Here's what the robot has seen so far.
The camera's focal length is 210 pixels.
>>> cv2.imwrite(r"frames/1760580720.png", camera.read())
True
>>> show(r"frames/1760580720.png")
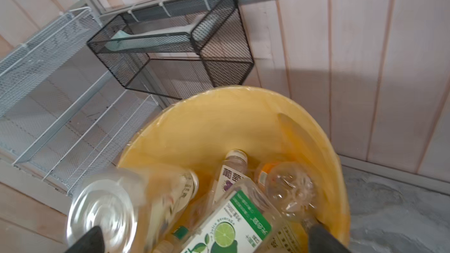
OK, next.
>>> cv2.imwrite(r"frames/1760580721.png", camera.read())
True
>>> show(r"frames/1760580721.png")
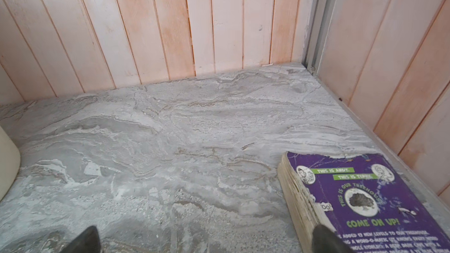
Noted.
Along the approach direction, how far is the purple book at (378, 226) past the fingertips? About 7.3cm, forward only.
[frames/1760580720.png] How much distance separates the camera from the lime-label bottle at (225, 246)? Somewhere near 22.3cm.
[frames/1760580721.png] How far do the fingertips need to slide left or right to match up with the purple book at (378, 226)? I'd say 16.6cm to the right.
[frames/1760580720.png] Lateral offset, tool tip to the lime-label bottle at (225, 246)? I'd say 2.3cm to the right.
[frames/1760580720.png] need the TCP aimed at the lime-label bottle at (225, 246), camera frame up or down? The gripper should go down.
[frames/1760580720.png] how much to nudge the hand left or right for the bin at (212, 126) Something like 1.5cm to the right.
